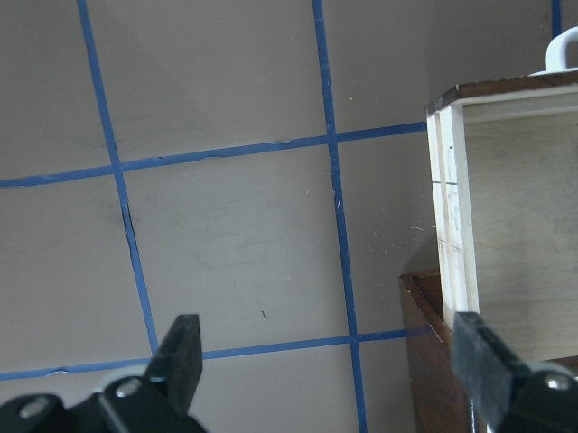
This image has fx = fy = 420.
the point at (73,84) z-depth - 18 inches
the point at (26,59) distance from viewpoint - 17 inches
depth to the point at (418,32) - 17 inches
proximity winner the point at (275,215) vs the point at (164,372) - the point at (164,372)
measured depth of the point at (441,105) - 12 inches
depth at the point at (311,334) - 20 inches
